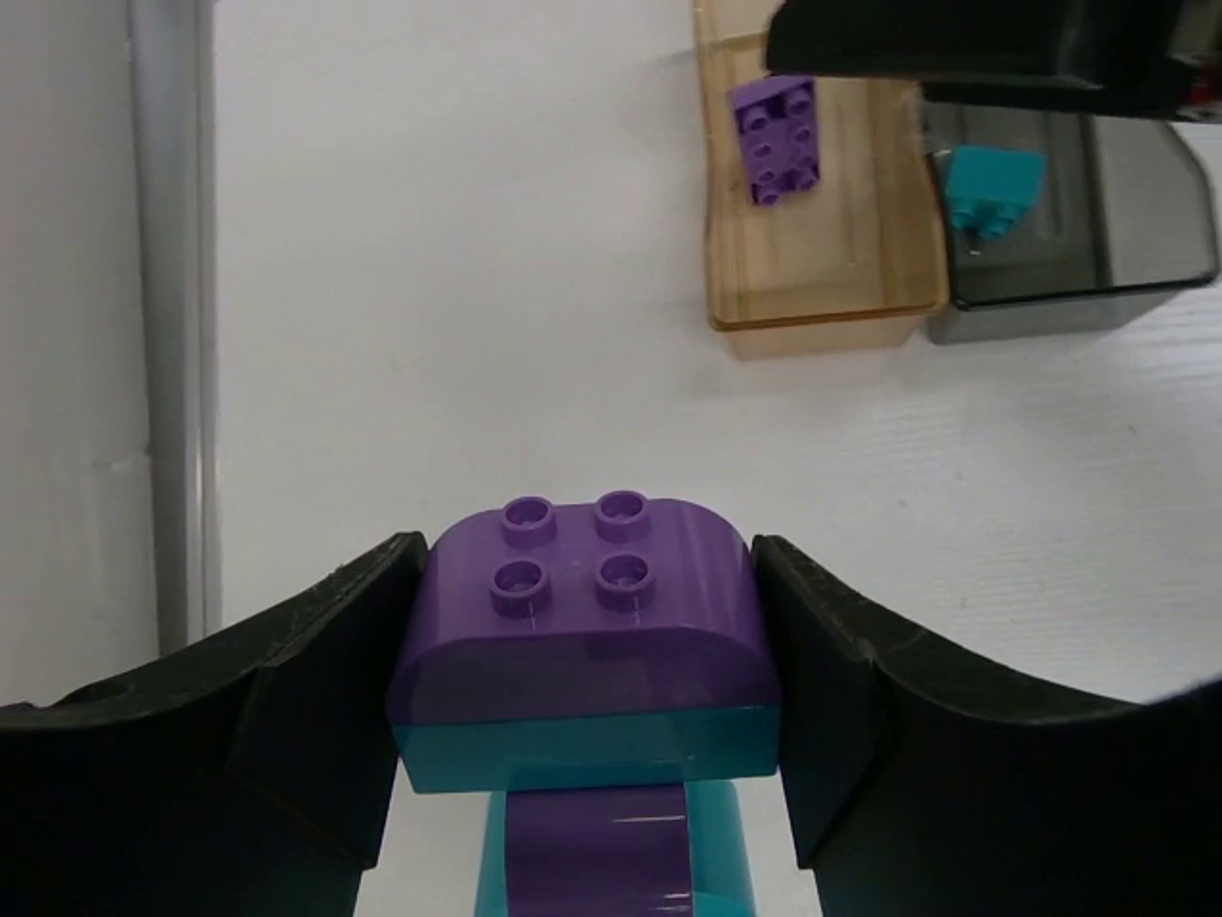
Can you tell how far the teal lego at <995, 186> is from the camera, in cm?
27.4 cm.
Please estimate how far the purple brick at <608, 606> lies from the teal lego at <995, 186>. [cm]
I get 24.9 cm.
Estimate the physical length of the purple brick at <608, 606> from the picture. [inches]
Maybe 2.2 in.
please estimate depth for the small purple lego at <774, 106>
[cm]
About 31.0 cm.
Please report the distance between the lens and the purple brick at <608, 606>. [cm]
The depth is 11.1 cm.
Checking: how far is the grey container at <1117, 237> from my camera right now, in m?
The depth is 0.294 m.
